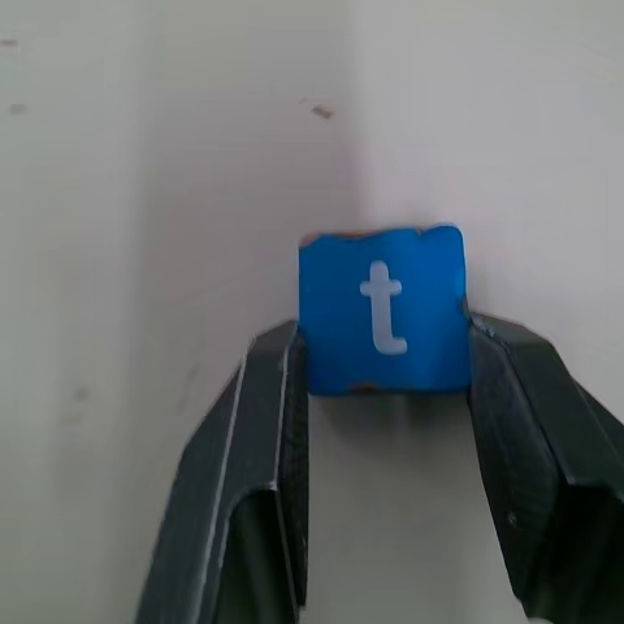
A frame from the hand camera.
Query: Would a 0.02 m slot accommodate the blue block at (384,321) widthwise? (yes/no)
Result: No
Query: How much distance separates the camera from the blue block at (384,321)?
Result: 9.8 cm or so.
